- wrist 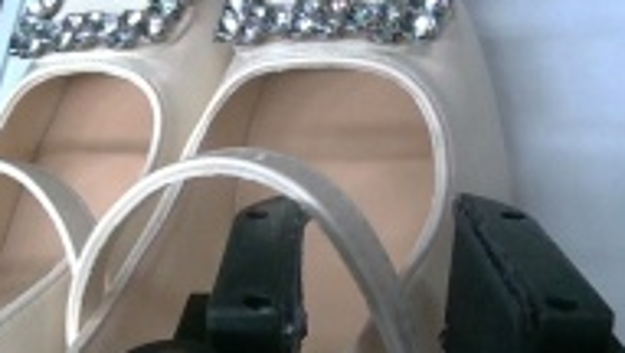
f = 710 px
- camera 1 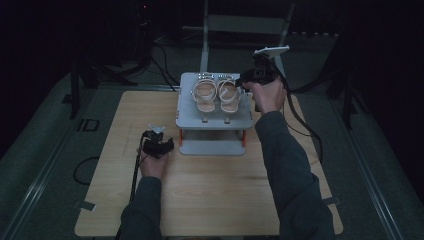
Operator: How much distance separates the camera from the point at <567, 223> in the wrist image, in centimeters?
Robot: 16.8 cm
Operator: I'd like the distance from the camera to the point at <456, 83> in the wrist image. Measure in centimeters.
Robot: 15.6 cm
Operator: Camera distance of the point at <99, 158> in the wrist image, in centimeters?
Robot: 20.7 cm
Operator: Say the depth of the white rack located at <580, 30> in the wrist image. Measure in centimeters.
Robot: 18.6 cm
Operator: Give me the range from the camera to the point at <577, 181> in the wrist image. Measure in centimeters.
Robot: 17.1 cm
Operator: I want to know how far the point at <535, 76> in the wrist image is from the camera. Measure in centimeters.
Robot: 18.7 cm
